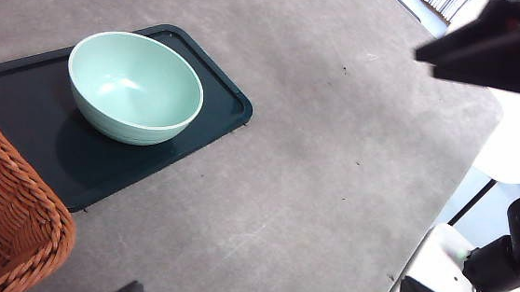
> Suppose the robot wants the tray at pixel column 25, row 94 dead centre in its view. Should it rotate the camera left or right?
Left.
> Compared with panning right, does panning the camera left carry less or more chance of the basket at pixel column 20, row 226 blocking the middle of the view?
More.
